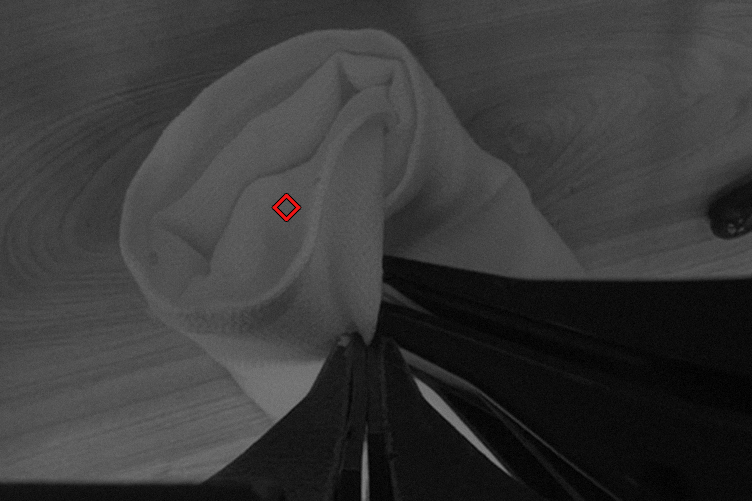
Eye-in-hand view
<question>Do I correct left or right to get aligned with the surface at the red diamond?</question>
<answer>Left</answer>
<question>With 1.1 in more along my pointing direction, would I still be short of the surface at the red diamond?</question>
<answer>No</answer>
